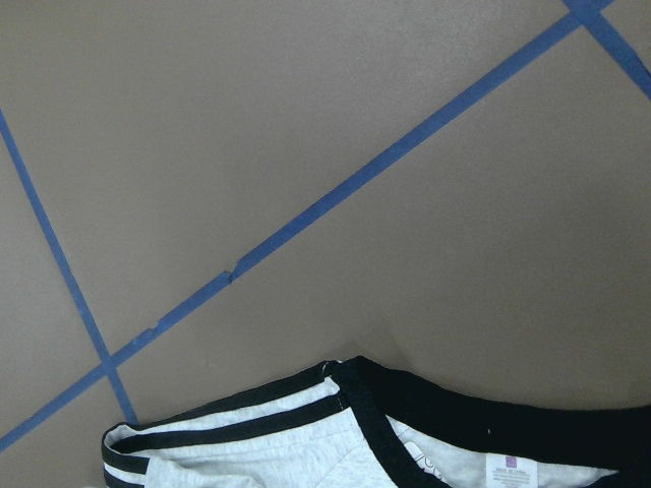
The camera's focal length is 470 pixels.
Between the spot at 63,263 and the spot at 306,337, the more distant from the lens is the spot at 63,263.
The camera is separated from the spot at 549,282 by 25.4 cm.
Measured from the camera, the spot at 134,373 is 34.9 cm away.
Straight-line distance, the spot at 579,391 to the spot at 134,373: 29.4 cm.
